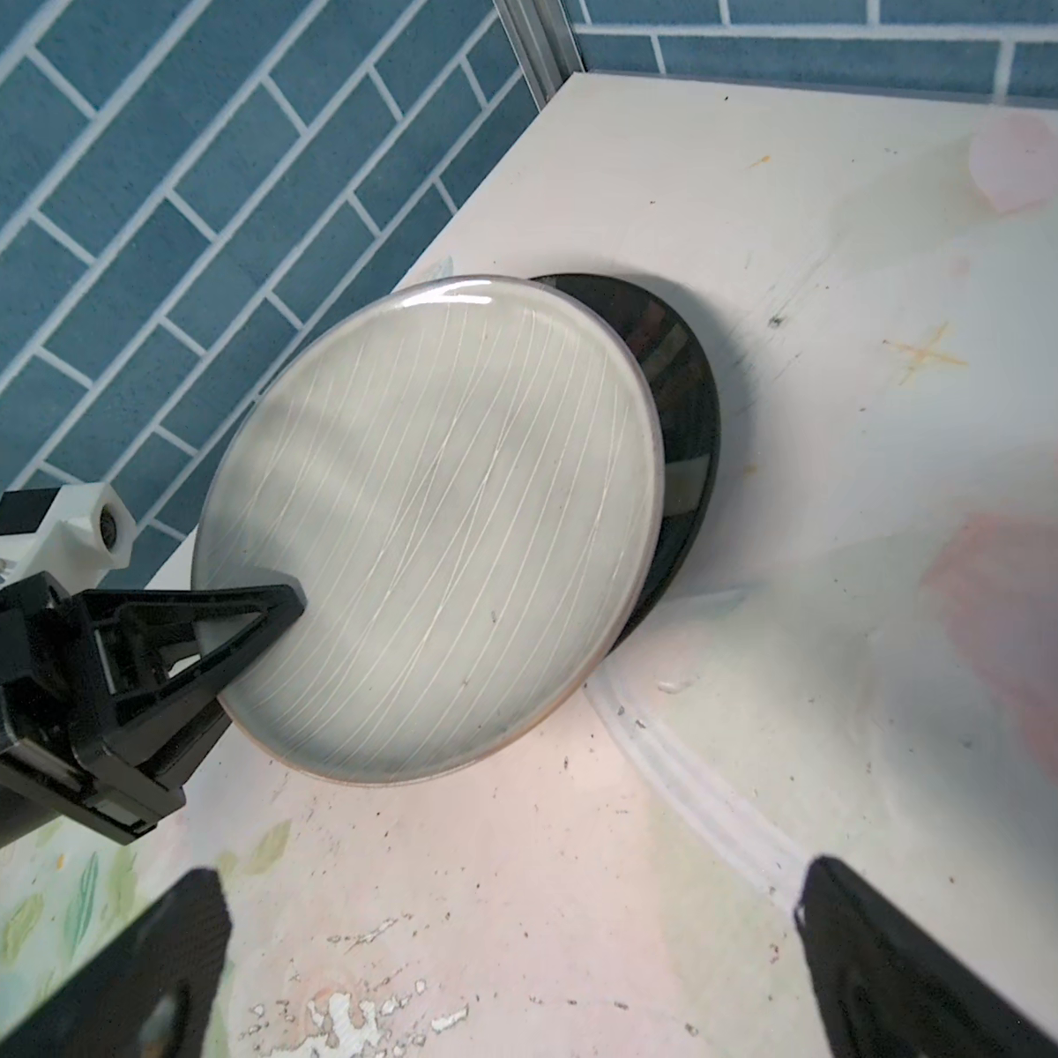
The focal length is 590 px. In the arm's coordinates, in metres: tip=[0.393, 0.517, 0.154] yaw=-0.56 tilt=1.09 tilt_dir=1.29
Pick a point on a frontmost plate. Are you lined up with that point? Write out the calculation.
Frontmost plate: at (439, 475)
Where the gripper would land if lowered straight down: (689, 918)
Offset right in the image ≈ -0.062 m
Offset up in the image ≈ 0.150 m
Image right, in the arm's axes = (cos(yaw), sin(yaw)) = (cos(-0.56), sin(-0.56)) = (0.847, -0.531)
Image up, in the arm's axes = (-sin(yaw), cos(yaw)) = (0.531, 0.847)
Move = offset right · image right + offset up · image up = -0.062 · (0.847, -0.531) + 0.150 · (0.531, 0.847) = (0.027, 0.160) m
Target = tip + move = (0.393, 0.517) + (0.027, 0.160) = (0.420, 0.677) m
Length of the move = √(0.027² + 0.160²) = 0.162 m
Lined up (within 0.02 m)? 0.162 ≥ 0.02, so no
